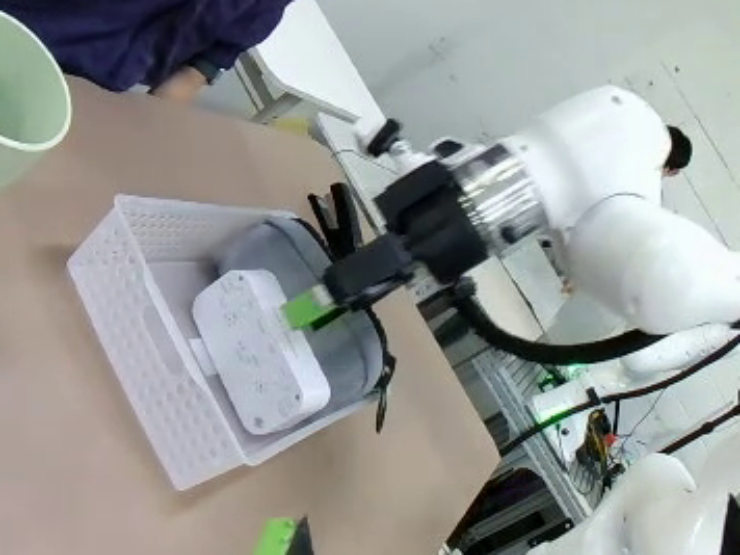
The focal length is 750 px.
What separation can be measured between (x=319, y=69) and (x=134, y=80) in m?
0.726

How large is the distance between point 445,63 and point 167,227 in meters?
2.681

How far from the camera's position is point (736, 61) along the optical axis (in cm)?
275.1

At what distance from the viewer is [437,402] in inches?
40.56

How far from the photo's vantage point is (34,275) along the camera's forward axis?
509 millimetres

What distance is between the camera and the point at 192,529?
503 millimetres

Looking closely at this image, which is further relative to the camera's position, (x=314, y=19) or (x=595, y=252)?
(x=314, y=19)

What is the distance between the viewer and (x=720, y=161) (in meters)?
2.774

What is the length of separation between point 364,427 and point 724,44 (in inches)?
105.84

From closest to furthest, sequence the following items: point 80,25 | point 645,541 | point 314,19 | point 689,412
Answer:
point 80,25 < point 645,541 < point 314,19 < point 689,412

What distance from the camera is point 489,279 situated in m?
1.945

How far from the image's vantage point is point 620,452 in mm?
2376

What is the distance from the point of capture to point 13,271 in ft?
1.617

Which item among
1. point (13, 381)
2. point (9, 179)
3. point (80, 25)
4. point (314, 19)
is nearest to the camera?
point (9, 179)

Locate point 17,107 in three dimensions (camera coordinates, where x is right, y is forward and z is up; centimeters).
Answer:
(-19.1, 37.0, 9.2)

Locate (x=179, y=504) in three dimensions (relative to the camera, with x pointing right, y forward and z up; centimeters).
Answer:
(-13.9, 50.8, -15.8)

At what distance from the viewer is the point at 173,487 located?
0.512m

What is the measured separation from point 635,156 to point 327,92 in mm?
920

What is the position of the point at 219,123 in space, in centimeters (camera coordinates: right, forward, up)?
(-19.1, 91.7, 19.2)

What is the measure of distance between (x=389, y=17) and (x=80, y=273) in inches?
92.02

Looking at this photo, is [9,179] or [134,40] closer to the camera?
[9,179]

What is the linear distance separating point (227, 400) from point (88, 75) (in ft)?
1.176

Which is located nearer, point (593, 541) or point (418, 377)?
point (593, 541)
